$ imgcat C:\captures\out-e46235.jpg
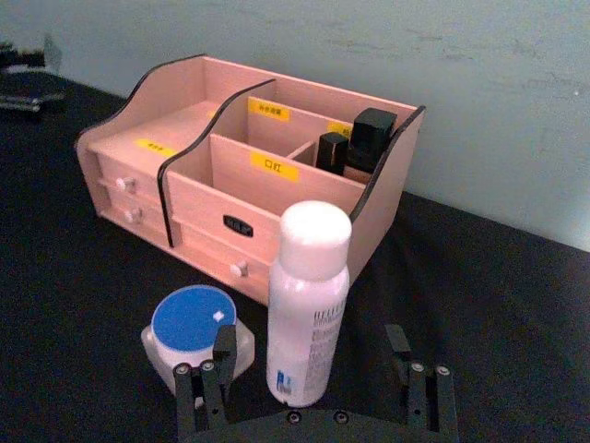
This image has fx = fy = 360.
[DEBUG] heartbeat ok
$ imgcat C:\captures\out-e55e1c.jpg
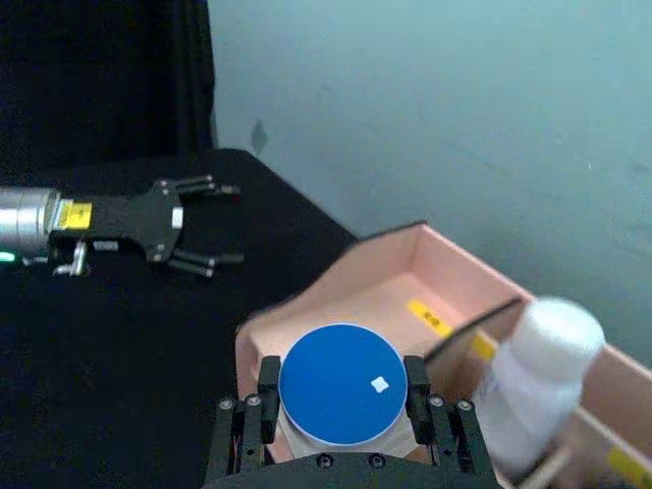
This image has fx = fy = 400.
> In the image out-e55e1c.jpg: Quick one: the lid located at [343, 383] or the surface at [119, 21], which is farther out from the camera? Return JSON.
{"estimate": "surface at [119, 21]"}
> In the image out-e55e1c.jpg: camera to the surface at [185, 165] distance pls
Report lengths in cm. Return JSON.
{"estimate_cm": 76.3}
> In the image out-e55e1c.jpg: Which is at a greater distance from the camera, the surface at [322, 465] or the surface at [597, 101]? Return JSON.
{"estimate": "surface at [597, 101]"}
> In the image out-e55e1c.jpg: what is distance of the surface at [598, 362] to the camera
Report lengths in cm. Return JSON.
{"estimate_cm": 26.0}
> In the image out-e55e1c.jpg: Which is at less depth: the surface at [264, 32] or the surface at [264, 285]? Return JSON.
{"estimate": "surface at [264, 285]"}
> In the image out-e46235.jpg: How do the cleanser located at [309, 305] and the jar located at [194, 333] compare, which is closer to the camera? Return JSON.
{"estimate": "cleanser"}
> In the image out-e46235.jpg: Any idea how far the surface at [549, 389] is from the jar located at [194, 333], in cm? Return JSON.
{"estimate_cm": 26.3}
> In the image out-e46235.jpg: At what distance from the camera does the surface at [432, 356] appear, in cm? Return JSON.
{"estimate_cm": 28.4}
